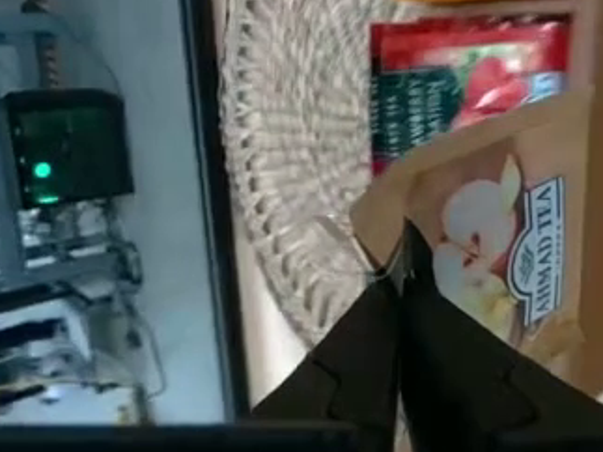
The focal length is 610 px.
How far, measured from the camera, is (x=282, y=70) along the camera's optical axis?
0.408 metres

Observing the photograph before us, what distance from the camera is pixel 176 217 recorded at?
2402 mm

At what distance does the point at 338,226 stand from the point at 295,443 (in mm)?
356

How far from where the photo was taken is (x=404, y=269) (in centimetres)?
10.5

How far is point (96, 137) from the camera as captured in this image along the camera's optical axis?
8.357ft

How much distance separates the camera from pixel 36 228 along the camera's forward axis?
276.1cm

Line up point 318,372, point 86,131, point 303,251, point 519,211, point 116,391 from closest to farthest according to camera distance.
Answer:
point 318,372
point 519,211
point 303,251
point 86,131
point 116,391

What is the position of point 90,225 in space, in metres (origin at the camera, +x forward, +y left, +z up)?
(2.914, 0.984, 0.007)

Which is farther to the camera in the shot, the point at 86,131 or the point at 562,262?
the point at 86,131

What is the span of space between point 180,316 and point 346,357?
255.9 cm

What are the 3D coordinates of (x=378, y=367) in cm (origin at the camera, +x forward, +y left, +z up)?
(7.3, -0.9, -1.7)

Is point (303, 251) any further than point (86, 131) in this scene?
No

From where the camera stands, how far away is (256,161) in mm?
456

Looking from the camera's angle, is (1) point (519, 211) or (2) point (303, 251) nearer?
(1) point (519, 211)

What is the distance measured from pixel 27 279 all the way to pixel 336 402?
2911 mm

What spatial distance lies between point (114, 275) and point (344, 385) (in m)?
3.072

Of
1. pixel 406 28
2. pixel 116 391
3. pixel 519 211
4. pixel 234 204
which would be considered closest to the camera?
pixel 519 211

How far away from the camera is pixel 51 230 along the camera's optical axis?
280.6cm

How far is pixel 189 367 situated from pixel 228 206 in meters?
2.208

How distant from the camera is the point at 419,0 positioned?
0.218 m

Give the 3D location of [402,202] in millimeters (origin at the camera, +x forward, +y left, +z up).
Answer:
(104, -18, 4)

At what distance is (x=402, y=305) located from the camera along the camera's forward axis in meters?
0.094

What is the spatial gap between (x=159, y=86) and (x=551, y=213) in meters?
2.351
